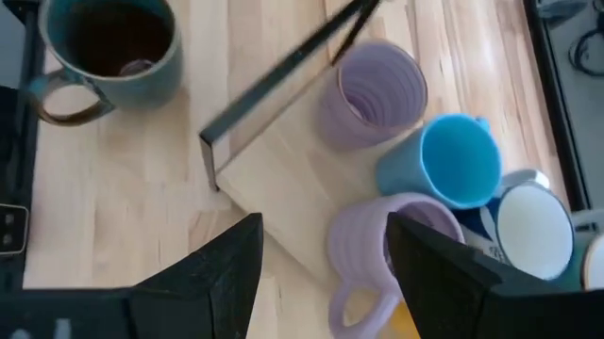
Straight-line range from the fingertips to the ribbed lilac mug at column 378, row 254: 15 centimetres.
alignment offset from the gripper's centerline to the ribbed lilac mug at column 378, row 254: Right by 5 centimetres and down by 9 centimetres.
